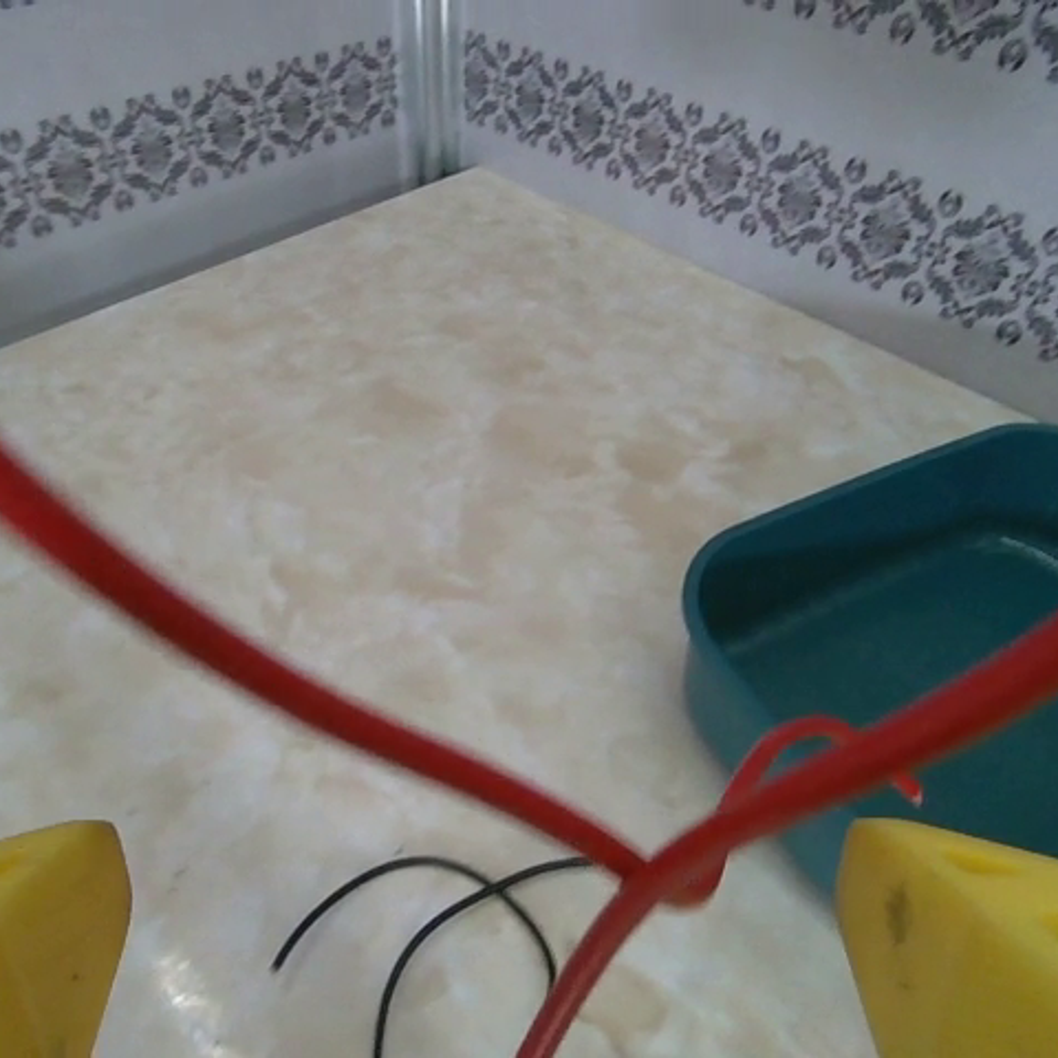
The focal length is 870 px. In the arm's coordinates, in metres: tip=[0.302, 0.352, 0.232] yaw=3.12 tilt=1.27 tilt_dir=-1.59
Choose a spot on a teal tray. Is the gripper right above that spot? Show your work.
Teal tray: pixel (847, 600)
Spot straight below the gripper: below the picture
Offset right in the picture: about 0.172 m
Offset up in the picture: about 0.229 m
Picture right, in the arm's axes = (cos(yaw), sin(yaw)) = (cos(3.12), sin(3.12)) = (-1.000, 0.022)
Picture up, in the arm's axes = (-sin(yaw), cos(yaw)) = (-0.022, -1.000)
Move = offset right * picture right + offset up * picture up = 0.172 * (-1.000, 0.022) + 0.229 * (-0.022, -1.000) = (-0.177, -0.225) m
Goal = tip + move = (0.302, 0.352) + (-0.177, -0.225) = (0.125, 0.127) m
Length of the move = sqrt((-0.177)^2 + (-0.225)^2) = 0.286 m
Lined up (within 0.02 m)? 0.286 >= 0.02, so no
